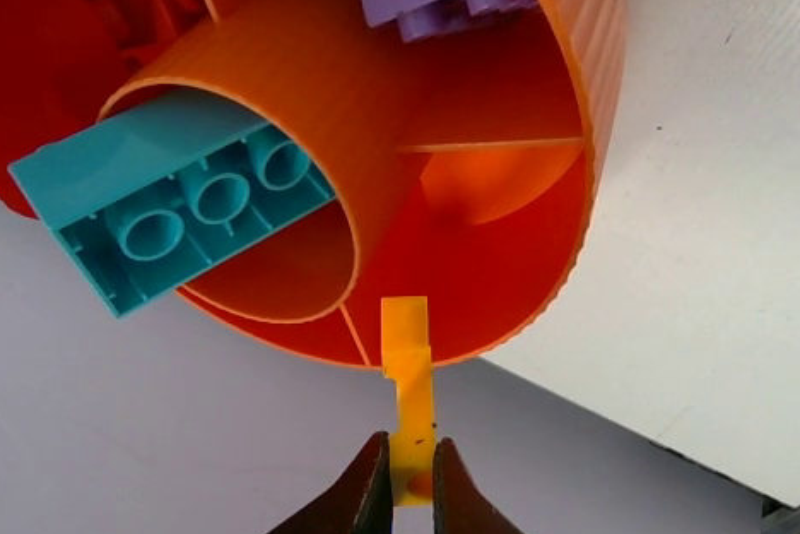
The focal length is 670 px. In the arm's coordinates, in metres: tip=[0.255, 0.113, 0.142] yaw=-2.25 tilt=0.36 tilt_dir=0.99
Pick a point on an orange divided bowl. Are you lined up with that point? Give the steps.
Orange divided bowl: at (457, 146)
Where the gripper would land: (554, 161)
Error right in the image ≈ -0.008 m
Error up in the image ≈ 0.048 m
Image right, in the arm's axes = (cos(yaw), sin(yaw)) = (cos(-2.25), sin(-2.25)) = (-0.628, -0.778)
Image up, in the arm's axes = (-sin(yaw), cos(yaw)) = (0.778, -0.628)
Move = error right × image right + error up × image up = -0.008 × (-0.628, -0.778) + 0.048 × (0.778, -0.628) = (0.042, -0.024) m
New position = tip + move = (0.255, 0.113) + (0.042, -0.024) = (0.297, 0.089) m
Distance to move = √(0.042² + (-0.024)²) = 0.048 m
Lined up (within 0.02 m)? 0.048 ≥ 0.02, so no
